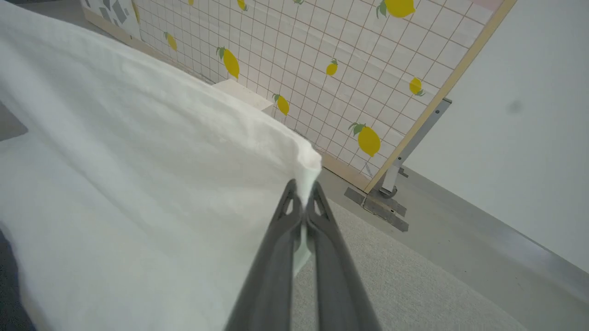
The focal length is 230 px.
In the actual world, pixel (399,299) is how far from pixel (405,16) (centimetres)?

58.2 cm

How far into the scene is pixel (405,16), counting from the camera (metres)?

0.515 m

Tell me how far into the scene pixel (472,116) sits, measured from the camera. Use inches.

27.9 in

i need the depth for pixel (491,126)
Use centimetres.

69.3 cm

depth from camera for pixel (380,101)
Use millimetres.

648 mm

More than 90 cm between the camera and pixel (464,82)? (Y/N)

N

